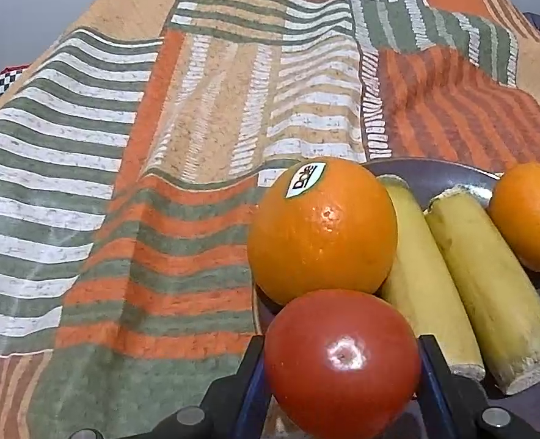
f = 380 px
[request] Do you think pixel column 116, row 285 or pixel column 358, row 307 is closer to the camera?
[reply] Pixel column 358, row 307 is nearer.
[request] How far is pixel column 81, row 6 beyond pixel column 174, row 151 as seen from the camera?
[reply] Looks like 77.7 cm.
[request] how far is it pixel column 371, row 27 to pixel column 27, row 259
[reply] Close to 37.8 cm.
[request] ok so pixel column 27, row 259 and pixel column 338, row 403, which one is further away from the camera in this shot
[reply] Pixel column 27, row 259 sits farther back.
